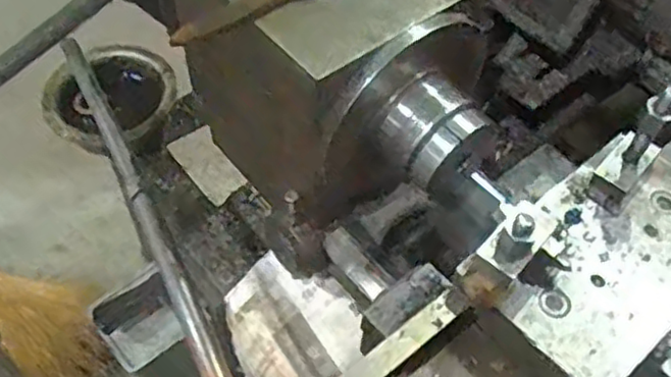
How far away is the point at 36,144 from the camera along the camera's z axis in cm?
164.4

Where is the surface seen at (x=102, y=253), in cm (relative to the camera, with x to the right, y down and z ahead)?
(-54.1, 15.0, 159.9)

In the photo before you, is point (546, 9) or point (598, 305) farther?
point (546, 9)

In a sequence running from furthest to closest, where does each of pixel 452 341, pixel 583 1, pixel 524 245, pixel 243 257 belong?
pixel 243 257
pixel 583 1
pixel 452 341
pixel 524 245

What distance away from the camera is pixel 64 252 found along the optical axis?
1.55 m

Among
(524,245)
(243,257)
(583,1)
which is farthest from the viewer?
(243,257)

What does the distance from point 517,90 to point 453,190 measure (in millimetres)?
173

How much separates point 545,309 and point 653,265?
84mm

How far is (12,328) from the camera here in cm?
135.1

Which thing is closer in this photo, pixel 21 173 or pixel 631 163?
pixel 631 163

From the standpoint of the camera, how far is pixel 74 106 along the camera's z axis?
0.74 meters

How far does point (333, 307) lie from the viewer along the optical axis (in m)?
0.61

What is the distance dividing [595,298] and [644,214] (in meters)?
0.08

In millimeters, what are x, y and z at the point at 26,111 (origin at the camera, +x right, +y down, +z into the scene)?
(-709, -177, 1561)

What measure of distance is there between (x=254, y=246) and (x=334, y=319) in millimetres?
135

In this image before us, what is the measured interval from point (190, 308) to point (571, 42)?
424mm

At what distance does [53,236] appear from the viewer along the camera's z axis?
152.4 centimetres

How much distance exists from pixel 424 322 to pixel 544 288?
79 mm

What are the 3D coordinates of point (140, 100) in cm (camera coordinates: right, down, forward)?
(-21.8, -9.9, 76.3)

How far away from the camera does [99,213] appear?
158.6cm

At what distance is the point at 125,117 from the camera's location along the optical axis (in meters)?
0.76

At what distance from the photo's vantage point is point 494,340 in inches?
18.03

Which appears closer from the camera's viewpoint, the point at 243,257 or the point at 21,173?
the point at 243,257
